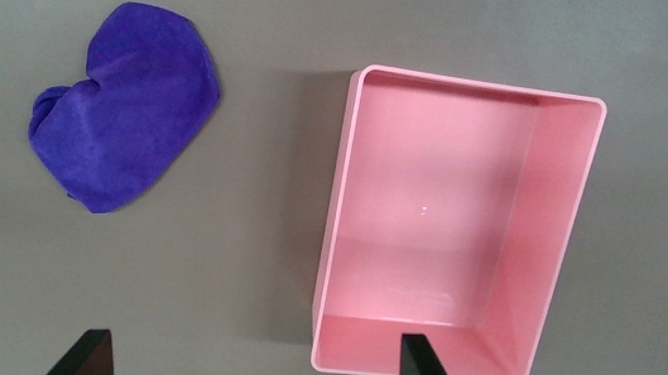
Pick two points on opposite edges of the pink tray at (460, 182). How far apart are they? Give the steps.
True size ≈ 24.3 cm
Edge pixels: (329, 213), (563, 252)
Size in the image = √((563 − 329)² + (252 − 213)²) = 237 px
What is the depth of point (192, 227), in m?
0.575
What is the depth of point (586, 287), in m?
0.618
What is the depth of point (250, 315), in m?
0.605
